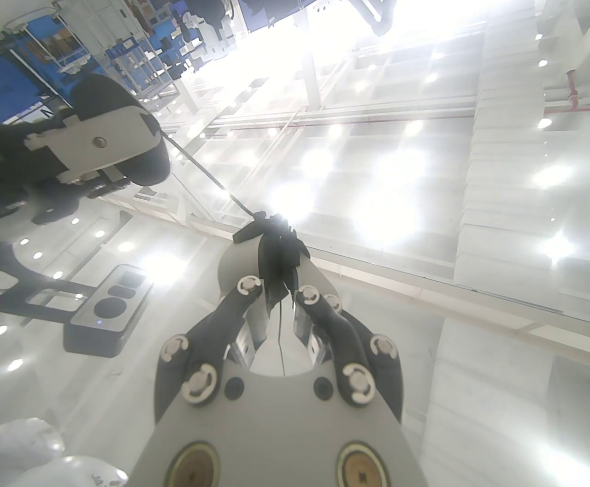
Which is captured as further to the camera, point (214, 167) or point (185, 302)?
point (214, 167)

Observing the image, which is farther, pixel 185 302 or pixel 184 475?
pixel 185 302

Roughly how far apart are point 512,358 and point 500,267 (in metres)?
0.911

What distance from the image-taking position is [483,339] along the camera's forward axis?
2.160 metres

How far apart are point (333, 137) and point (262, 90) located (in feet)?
9.724

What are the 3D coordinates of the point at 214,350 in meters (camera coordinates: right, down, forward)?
(-0.024, 0.037, 0.070)

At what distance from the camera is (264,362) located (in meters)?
3.244

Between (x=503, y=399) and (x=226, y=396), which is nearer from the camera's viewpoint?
(x=226, y=396)

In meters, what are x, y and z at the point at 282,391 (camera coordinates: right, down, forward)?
(0.000, 0.046, 0.063)

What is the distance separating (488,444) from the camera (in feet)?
5.847

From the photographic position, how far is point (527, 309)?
5.422 feet

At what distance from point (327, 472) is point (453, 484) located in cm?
303.8

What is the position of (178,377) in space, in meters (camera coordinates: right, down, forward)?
(-0.034, 0.044, 0.067)

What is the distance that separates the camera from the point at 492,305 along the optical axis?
1.744 metres

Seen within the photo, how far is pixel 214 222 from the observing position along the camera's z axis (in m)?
3.950

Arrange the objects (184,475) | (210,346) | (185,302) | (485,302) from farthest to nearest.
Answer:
(185,302) > (485,302) > (210,346) > (184,475)

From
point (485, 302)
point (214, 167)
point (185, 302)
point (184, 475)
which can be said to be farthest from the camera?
point (214, 167)

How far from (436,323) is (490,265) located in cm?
120.6

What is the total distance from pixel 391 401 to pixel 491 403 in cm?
298.4

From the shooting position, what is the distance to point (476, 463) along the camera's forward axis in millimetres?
1771

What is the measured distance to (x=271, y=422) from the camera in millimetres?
57

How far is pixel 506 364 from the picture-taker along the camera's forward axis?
1.983 meters

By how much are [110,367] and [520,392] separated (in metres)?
5.961
